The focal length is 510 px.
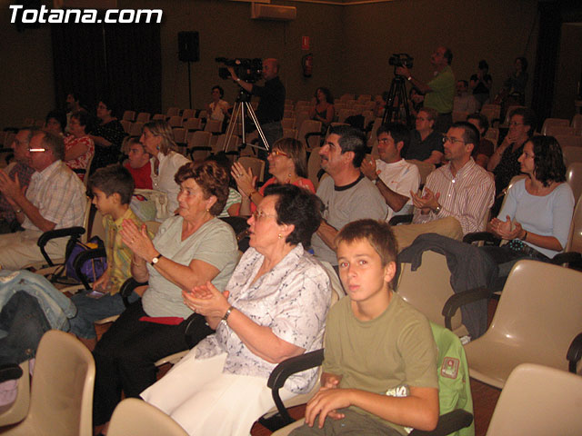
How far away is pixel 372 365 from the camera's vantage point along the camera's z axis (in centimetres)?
164

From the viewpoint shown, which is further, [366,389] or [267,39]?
[267,39]

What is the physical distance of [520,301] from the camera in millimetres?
2367

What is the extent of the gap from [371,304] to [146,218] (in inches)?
89.9

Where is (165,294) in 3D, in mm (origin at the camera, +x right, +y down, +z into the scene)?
(-603, 368, 2451)

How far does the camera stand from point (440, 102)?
20.9ft

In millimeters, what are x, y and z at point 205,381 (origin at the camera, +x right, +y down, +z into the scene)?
(-331, 636, 1997)

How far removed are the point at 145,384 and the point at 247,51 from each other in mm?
13532

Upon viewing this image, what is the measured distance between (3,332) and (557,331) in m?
2.37

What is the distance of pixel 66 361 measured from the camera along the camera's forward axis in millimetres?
1678

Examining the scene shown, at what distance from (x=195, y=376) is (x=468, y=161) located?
244 centimetres

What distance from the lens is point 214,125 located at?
357 inches

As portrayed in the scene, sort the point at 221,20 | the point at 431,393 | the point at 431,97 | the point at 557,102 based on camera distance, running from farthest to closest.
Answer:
1. the point at 221,20
2. the point at 557,102
3. the point at 431,97
4. the point at 431,393

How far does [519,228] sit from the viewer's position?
2.91 metres

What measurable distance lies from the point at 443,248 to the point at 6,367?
200cm

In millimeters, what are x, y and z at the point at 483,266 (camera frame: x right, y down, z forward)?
(974, 246, 2594)

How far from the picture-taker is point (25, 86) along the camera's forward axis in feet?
38.0

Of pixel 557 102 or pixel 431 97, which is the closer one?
pixel 431 97

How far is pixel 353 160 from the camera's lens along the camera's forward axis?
10.2 ft

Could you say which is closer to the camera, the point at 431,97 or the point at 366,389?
the point at 366,389

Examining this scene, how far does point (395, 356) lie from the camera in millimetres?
1602

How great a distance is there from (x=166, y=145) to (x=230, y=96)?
10768 millimetres

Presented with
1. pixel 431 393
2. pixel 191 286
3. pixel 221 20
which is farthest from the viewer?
pixel 221 20
